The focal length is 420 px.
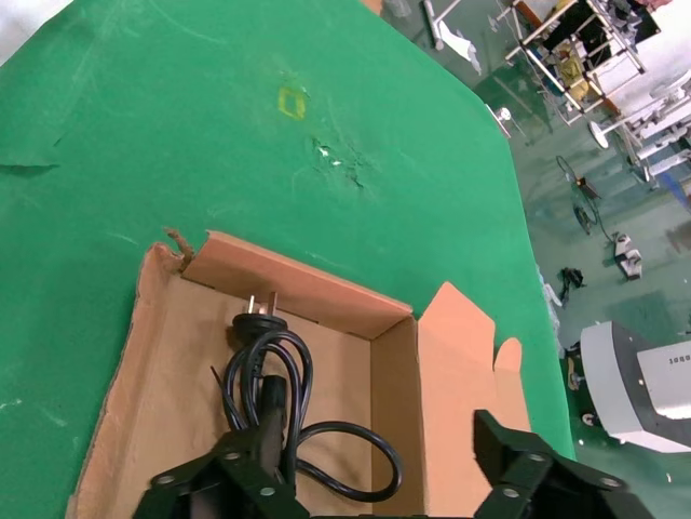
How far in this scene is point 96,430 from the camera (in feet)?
0.638

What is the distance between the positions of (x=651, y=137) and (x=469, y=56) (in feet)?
10.628

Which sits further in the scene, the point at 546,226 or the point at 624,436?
the point at 546,226

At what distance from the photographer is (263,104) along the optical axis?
0.419 meters

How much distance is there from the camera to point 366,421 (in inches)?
13.45

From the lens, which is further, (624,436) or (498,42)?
(498,42)

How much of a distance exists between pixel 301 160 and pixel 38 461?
1.020 ft

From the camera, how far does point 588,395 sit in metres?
2.063

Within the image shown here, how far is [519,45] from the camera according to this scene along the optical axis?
383.3 centimetres

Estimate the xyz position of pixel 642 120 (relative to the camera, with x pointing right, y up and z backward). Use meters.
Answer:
(3.446, 1.652, -4.884)

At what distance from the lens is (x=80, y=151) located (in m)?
0.285

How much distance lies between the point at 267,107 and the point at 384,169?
15.5cm

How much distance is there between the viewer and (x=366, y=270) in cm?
41.3

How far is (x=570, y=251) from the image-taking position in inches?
114.14

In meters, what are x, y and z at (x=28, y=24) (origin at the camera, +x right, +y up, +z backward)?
(-0.234, 0.174, -0.307)

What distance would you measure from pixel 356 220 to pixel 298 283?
150 millimetres

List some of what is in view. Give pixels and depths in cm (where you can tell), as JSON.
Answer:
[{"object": "cable", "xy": [263, 372]}, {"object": "smaller box", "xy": [313, 293], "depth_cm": 31.5}]
